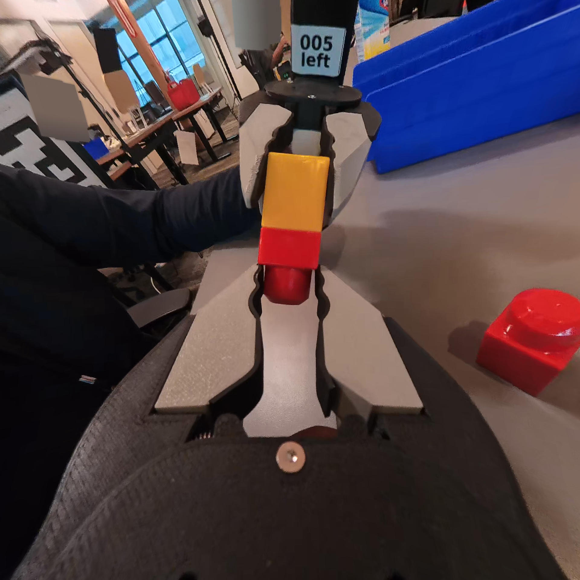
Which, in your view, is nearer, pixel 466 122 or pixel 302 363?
pixel 302 363

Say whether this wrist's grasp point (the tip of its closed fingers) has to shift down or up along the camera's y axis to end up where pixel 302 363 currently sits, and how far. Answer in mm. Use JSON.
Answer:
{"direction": "down", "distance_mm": 75}

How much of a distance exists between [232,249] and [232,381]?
1.046 ft

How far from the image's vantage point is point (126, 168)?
5.427 ft

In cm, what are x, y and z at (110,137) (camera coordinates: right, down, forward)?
(-150.6, -128.2, 204.4)

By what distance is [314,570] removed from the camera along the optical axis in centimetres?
3.7

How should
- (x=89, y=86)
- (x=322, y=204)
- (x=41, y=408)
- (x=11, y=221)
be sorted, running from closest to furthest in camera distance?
(x=322, y=204) → (x=41, y=408) → (x=11, y=221) → (x=89, y=86)

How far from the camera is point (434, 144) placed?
313mm

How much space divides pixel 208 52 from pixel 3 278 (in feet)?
21.577

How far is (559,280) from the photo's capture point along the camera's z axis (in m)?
0.172

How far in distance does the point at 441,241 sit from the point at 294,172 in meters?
0.182

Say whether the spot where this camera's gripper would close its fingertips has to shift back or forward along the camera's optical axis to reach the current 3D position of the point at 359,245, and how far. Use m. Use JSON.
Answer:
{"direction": "forward", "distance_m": 0.119}

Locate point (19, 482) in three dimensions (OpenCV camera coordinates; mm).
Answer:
(-255, 181, 229)

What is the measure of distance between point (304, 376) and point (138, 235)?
324 mm

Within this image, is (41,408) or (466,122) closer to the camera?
(41,408)

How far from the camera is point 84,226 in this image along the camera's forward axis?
0.331 metres

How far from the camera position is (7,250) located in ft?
0.894

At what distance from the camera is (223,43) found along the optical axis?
15.371ft

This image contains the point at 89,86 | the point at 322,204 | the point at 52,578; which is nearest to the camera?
the point at 52,578

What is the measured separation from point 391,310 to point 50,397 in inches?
14.21

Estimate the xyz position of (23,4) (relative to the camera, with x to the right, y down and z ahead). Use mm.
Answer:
(-3540, -3785, 3228)

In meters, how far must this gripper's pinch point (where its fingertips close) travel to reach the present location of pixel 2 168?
0.409

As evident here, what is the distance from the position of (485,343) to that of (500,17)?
0.518 metres

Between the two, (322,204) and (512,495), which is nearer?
(512,495)

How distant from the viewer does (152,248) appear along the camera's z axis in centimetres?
37.4

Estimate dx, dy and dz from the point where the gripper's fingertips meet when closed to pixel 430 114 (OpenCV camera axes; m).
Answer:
(0.166, -0.191, 0.133)

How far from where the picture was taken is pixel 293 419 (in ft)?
0.577
